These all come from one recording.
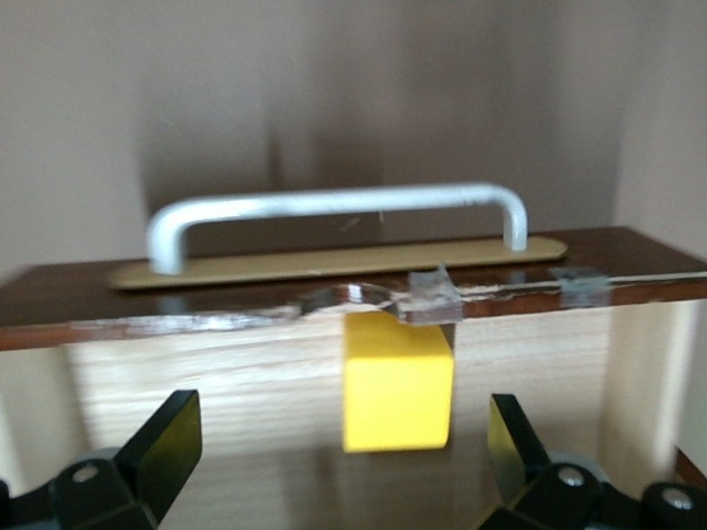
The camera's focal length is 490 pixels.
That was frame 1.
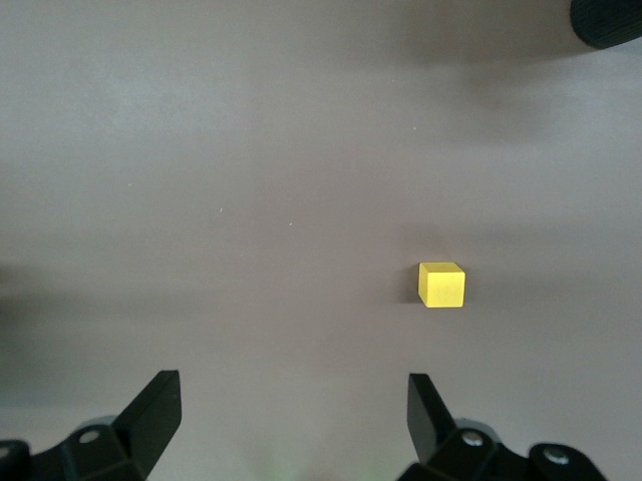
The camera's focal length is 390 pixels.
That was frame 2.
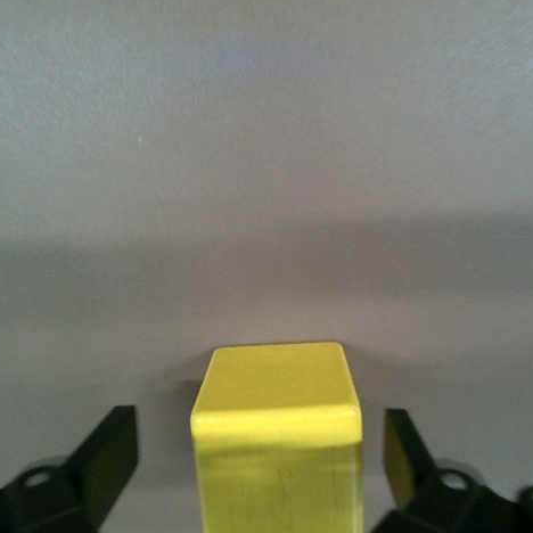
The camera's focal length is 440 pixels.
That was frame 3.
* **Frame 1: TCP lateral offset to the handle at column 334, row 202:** left: 0.7 centimeters
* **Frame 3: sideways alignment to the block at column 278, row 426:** right: 0.6 centimeters
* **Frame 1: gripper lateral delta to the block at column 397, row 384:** right: 1.8 centimeters
